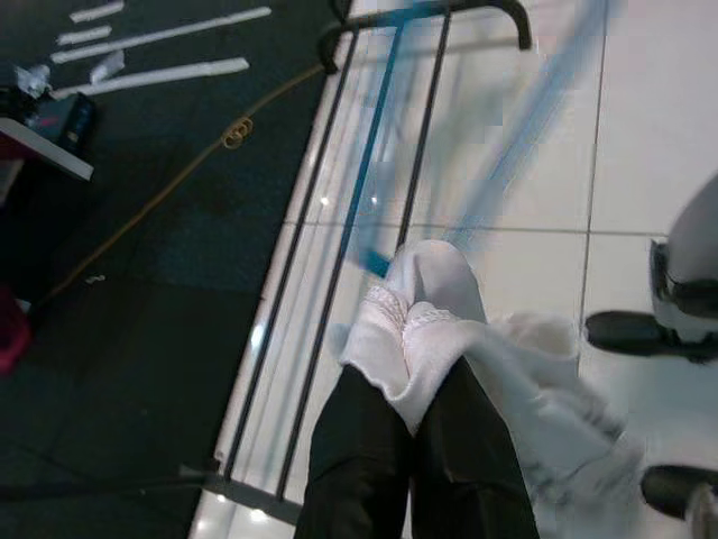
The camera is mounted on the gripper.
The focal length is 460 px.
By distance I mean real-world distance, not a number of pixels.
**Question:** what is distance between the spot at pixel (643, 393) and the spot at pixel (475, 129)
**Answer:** Around 573 millimeters, point to point.

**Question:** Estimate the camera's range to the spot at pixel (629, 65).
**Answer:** Depth: 857 millimeters.

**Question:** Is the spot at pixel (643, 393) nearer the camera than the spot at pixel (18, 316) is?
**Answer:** Yes

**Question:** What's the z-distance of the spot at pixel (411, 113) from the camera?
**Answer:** Roughly 1019 millimeters from the viewpoint.

